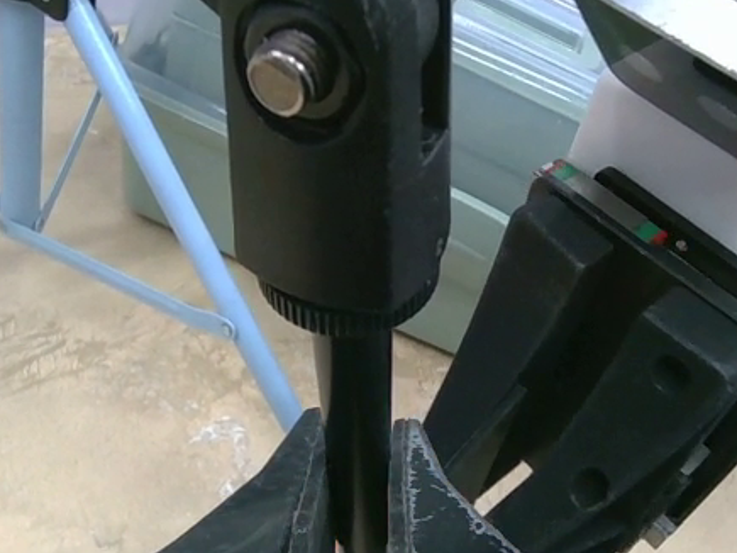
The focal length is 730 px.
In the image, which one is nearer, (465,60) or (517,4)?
(465,60)

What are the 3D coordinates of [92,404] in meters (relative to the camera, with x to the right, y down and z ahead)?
(-0.152, 0.071, 0.408)

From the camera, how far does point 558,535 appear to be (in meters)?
0.157

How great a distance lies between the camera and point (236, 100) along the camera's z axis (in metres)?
0.072

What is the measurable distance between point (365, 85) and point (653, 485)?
12.6 centimetres

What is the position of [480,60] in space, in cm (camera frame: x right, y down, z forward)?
(6.2, -11.8, 40.4)

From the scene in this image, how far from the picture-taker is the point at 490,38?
412 millimetres

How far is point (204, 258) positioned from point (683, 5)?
250 millimetres

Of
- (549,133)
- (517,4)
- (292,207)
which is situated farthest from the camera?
(517,4)

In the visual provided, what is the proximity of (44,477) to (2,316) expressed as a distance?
109 millimetres

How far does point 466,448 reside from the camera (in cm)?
17.1

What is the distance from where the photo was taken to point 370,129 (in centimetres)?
7.0

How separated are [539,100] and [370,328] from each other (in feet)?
1.156

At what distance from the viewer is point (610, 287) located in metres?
0.155

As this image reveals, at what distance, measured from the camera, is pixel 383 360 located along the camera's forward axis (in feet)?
0.313

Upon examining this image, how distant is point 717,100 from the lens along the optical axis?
0.120 m

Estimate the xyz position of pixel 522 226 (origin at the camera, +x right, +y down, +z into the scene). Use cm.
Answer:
(3.3, -1.1, 15.6)

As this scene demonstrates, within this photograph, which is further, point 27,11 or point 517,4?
point 517,4

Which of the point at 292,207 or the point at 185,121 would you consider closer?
the point at 292,207

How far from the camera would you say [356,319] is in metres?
0.085

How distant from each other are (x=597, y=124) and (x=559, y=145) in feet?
0.886

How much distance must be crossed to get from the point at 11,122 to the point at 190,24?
0.389ft

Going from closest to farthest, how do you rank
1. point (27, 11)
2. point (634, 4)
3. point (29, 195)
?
1. point (634, 4)
2. point (27, 11)
3. point (29, 195)
